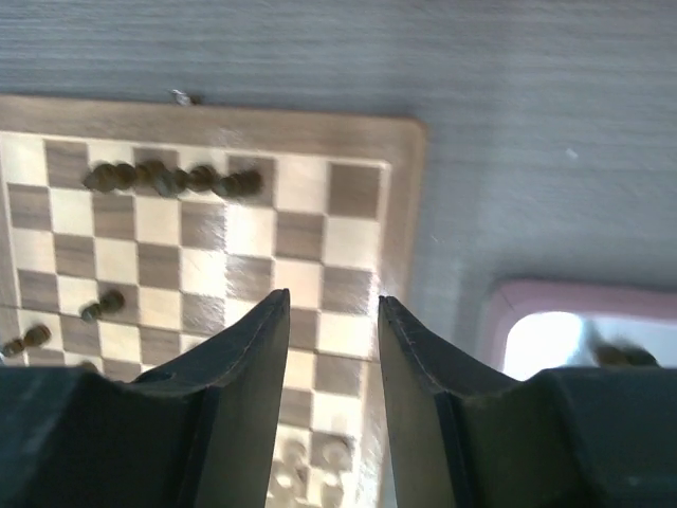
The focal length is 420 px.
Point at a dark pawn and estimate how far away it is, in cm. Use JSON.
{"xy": [111, 302], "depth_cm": 26.7}
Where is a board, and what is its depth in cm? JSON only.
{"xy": [191, 259], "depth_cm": 26.1}
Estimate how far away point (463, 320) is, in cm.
26.9
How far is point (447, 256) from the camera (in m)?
0.260
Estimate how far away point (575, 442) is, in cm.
3.4
